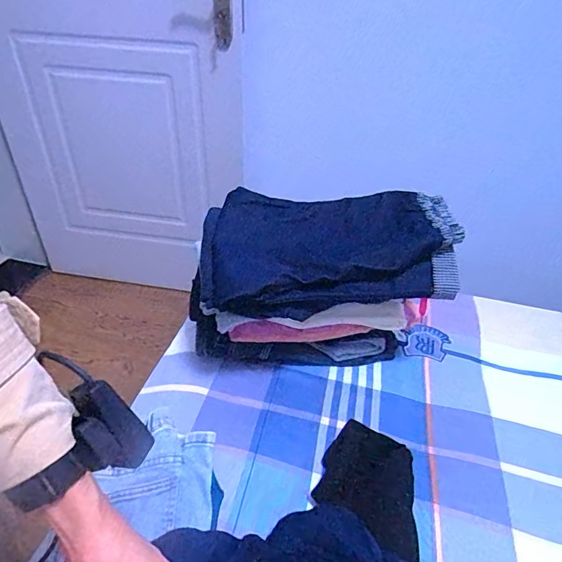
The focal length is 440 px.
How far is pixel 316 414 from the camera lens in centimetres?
68.4

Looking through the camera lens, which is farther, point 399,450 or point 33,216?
point 33,216

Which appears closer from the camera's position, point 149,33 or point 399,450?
point 399,450

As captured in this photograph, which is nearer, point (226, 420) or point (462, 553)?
point (462, 553)

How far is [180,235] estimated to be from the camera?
5.141ft

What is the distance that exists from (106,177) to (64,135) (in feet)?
0.588

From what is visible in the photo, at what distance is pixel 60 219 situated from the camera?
163.0 cm

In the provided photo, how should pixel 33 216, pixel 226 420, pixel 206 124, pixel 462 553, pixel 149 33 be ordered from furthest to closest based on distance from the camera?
pixel 33 216, pixel 206 124, pixel 149 33, pixel 226 420, pixel 462 553

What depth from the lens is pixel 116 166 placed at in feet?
4.921

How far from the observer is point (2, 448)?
0.270 m

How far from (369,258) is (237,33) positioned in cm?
80.4

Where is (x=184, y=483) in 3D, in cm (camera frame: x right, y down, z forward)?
(-11.5, 24.1, 52.3)

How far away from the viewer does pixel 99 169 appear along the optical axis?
1508 millimetres

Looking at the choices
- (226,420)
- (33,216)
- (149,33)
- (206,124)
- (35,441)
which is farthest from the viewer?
(33,216)

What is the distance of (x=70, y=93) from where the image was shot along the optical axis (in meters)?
1.355

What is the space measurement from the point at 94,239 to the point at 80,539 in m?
1.514

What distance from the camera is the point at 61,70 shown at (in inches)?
51.62

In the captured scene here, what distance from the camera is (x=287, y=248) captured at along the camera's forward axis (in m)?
0.647

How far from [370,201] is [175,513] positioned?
0.525m

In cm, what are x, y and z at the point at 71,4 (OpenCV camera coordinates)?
(-57.3, -75.4, 120.1)

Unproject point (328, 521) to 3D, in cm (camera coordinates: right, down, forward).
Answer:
(5.4, 27.7, 50.5)

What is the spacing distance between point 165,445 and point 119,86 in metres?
1.161

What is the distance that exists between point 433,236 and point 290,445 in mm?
366
